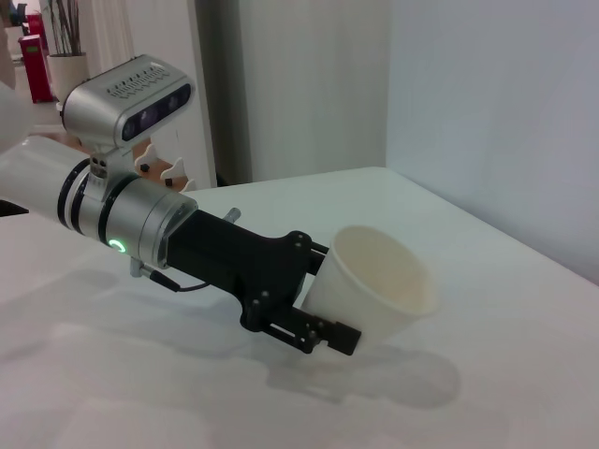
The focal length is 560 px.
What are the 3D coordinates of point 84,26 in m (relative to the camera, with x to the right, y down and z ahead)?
(-1.172, -1.059, 3.035)

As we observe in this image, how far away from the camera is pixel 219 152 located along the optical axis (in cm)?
218.2

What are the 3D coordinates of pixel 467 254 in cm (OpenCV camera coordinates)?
(17.0, 3.0, 59.8)

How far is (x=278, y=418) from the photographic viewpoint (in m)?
0.379

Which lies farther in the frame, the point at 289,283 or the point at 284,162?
the point at 284,162

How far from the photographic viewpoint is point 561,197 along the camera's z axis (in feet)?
1.863

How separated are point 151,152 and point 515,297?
7.546ft

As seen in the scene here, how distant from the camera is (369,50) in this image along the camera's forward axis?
102.9 centimetres

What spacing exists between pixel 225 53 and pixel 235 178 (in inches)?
17.15

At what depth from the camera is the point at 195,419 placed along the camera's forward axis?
1.243ft

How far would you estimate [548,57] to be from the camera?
550 millimetres

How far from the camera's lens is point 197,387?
0.408 meters

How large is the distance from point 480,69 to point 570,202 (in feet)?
0.606

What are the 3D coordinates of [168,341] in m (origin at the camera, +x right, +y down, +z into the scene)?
(-0.111, 0.094, 0.459)

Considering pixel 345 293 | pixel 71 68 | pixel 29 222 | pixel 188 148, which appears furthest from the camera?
pixel 71 68

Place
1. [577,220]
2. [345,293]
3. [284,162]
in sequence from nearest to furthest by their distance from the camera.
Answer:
[345,293] < [577,220] < [284,162]

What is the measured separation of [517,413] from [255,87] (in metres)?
1.402

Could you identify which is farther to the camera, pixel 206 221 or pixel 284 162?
pixel 284 162

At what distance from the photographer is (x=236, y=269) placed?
0.370m

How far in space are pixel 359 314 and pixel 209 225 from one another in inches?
4.71

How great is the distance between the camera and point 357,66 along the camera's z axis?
1079 millimetres

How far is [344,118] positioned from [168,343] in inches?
31.41

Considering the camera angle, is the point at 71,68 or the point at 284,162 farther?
the point at 71,68
